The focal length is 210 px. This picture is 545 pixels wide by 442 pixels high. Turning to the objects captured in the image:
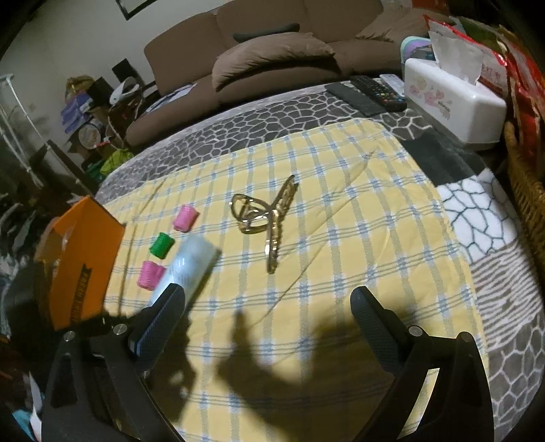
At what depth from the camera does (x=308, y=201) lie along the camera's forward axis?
21.3 centimetres

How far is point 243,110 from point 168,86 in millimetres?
1223

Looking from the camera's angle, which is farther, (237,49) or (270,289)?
(237,49)

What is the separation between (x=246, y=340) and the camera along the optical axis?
0.497 feet

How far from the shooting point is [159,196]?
0.32 metres

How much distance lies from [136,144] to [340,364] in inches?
49.45

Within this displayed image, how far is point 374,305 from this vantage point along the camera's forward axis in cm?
8.5

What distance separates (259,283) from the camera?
7.00 inches

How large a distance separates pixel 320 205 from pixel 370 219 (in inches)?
2.05

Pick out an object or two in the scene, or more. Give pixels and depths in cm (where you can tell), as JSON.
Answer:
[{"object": "yellow checked cloth", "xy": [341, 211], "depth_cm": 19.3}, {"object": "open orange cardboard box", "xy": [85, 252]}]

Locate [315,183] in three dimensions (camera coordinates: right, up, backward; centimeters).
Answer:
(5.3, 4.7, -22.4)

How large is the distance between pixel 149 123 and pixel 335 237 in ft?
3.56

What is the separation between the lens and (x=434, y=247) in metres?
0.14

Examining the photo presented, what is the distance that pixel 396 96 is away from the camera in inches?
10.61

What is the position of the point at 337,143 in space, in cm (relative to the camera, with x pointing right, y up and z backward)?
(9.2, 10.9, -25.2)

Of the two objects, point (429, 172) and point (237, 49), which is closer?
point (429, 172)

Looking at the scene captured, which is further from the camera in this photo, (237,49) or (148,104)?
(148,104)

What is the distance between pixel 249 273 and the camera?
0.19 metres
